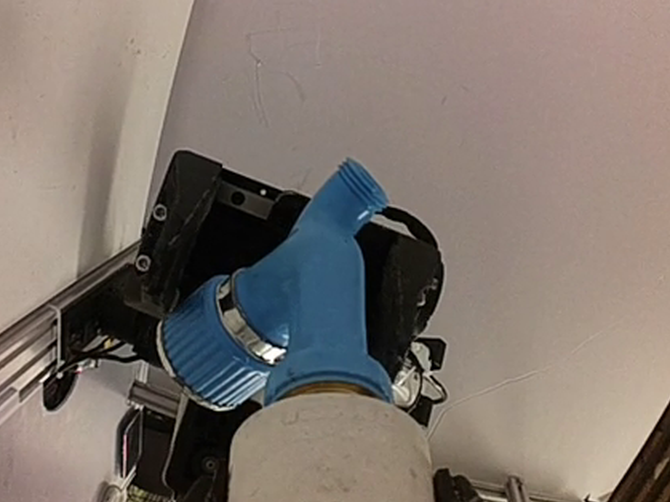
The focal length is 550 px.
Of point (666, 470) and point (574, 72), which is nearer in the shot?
point (574, 72)

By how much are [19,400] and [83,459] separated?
0.304 meters

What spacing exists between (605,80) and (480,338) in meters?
0.442

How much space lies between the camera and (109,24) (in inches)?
19.92

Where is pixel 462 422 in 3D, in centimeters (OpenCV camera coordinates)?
(22.0, 29.9, 89.5)

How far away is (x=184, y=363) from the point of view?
8.92 inches

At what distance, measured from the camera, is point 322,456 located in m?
0.084

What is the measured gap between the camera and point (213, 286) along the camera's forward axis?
0.224 meters

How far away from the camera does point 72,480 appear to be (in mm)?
735

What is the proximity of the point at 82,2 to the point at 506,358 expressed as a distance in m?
0.778

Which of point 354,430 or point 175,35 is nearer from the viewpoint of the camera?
point 354,430

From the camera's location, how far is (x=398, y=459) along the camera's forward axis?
0.285ft

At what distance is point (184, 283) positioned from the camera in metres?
0.230

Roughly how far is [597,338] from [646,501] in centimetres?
200.4

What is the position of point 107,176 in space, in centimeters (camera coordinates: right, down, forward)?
(-28.3, -9.0, 63.3)

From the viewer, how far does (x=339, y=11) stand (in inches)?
28.25

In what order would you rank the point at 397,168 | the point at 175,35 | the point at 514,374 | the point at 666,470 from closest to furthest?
1. the point at 175,35
2. the point at 397,168
3. the point at 514,374
4. the point at 666,470

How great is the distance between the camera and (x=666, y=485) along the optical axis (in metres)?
2.038

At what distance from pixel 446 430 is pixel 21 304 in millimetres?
703

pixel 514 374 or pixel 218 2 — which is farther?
pixel 514 374

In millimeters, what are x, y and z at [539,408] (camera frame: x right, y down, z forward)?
(352, 275, 873)

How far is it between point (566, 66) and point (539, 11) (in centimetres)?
8.8

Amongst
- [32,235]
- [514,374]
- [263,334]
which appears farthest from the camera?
[514,374]
